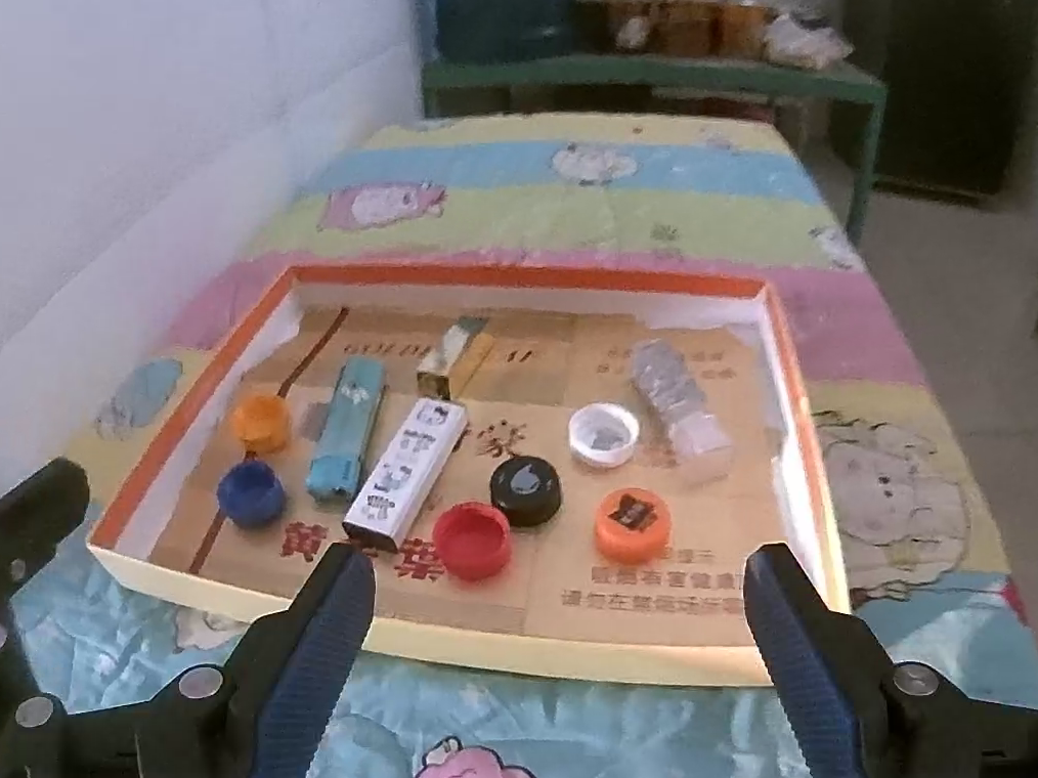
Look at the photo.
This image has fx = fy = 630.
from the camera's view, the teal lighter is, relative to the orange cap at (635, 523), on the left.
direction to move the black cap at (526, 490) to reach the teal lighter, left or right: left
